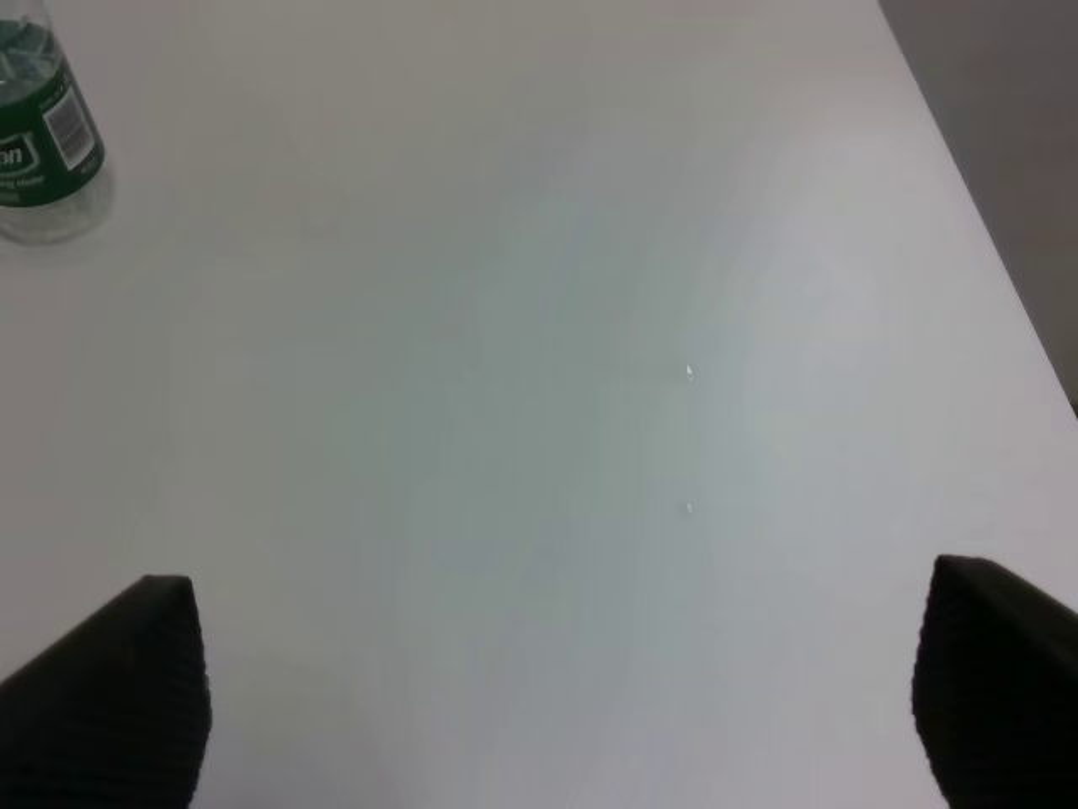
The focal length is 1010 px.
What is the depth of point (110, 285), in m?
0.45
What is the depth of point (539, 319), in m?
0.45
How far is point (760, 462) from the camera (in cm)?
40.9
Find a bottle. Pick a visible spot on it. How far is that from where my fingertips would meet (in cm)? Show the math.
Where the fingertips would meet: at (574, 671), depth ≈ 12.0 cm
Bottle: at (54, 169), depth ≈ 43.3 cm
Forward = object depth - fingertip depth = 43.3 - 12.0 = 31.3 cm
Right of the fingertips ≈ -20.8 cm
Down from the fingertips ≈ -13.3 cm
Total distance = √(forward² + right² + down²) = √(31.3² + (-20.8)² + (-13.3)²) = 39.9 cm
